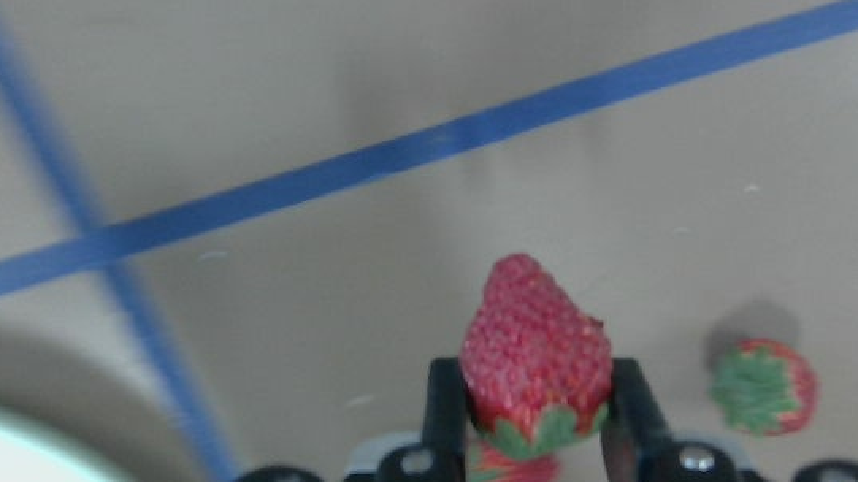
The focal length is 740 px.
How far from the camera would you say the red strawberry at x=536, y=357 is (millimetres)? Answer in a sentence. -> Along the camera's viewing axis, the red strawberry at x=536, y=357 is 130 mm out.
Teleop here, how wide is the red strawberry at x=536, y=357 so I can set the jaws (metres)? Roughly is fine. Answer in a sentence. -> The red strawberry at x=536, y=357 measures 0.03 m across.
